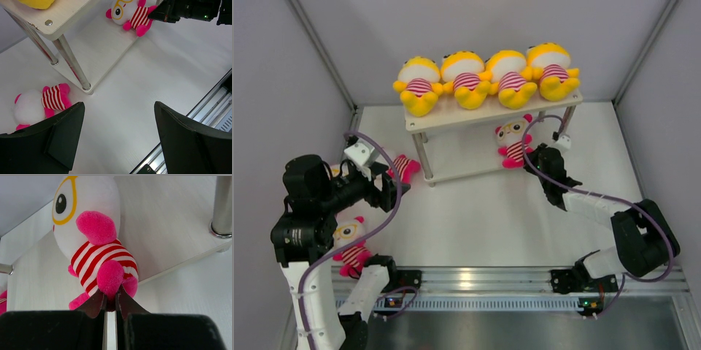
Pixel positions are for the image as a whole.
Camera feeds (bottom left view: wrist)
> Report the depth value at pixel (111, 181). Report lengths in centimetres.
About 14.7 cm from the camera.
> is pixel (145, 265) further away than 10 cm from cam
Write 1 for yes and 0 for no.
1
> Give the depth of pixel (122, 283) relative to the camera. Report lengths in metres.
Roughly 0.125 m from the viewpoint.
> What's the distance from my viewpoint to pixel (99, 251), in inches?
Looks like 5.5 in.
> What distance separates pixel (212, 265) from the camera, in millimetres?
I'd say 202 mm.
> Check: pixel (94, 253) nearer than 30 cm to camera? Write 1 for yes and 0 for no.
1
